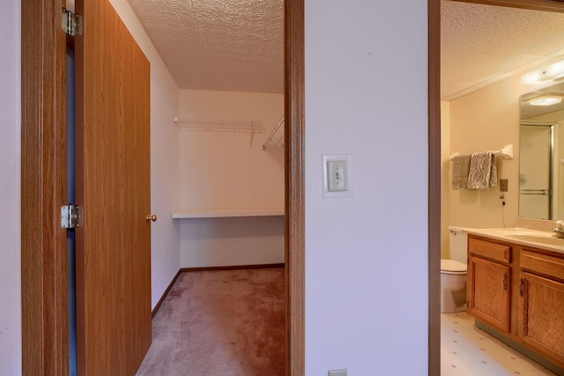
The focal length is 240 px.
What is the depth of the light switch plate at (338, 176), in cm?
91.3
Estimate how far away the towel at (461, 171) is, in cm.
271.1
